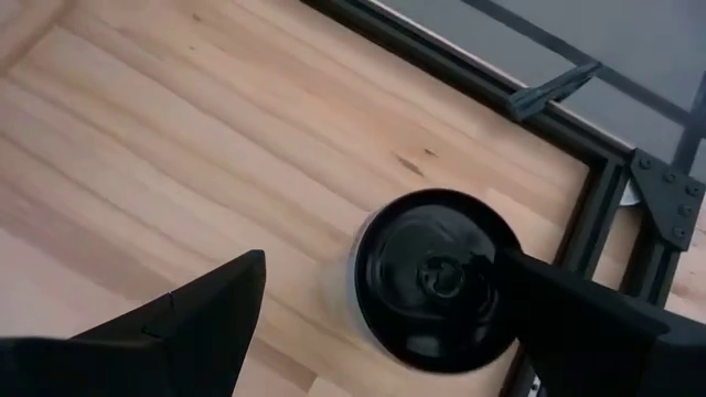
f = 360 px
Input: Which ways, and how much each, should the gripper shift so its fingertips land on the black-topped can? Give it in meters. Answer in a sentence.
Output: Using the gripper's own axes, the move from the fingertips to the black-topped can is 0.008 meters right, 0.006 meters down and 0.005 meters back.
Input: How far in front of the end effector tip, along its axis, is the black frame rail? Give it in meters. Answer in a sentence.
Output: Moving straight along its axis, the tool tip reaches the level of the black frame rail after 0.167 meters.
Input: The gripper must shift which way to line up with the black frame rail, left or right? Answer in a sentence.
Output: The black frame rail is positioned to the gripper's right.
